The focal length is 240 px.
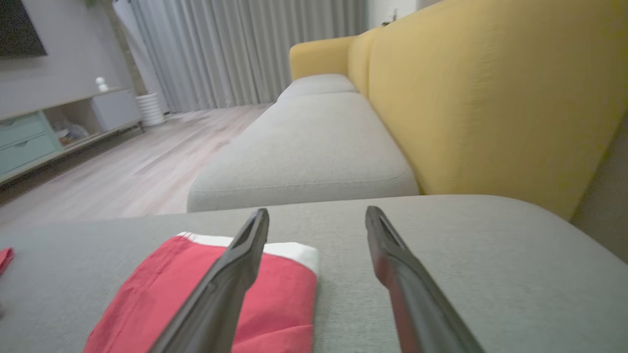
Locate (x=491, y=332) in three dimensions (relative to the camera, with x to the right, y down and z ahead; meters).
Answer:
(0.143, 0.111, 0.190)

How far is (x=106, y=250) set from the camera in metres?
0.330

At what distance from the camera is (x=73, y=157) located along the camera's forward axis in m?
2.166

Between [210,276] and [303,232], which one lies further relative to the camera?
[303,232]

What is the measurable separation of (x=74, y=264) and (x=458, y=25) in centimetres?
71.8

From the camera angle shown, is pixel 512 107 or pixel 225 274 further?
pixel 512 107

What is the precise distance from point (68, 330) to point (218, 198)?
1.204 ft

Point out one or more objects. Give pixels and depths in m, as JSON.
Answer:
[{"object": "folded garment", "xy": [143, 298], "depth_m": 0.190}]

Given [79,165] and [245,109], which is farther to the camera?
[245,109]

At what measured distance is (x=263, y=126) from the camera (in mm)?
871

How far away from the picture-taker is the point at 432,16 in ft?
1.835

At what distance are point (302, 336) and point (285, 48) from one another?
11.710 feet

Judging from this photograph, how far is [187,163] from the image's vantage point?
1.681 metres

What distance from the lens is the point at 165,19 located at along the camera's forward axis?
2.940m

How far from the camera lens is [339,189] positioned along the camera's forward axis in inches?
20.69

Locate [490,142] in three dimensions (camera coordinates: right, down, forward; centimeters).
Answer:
(32.0, -9.7, 43.3)

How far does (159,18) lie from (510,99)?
4.000 meters

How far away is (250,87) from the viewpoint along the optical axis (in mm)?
3346
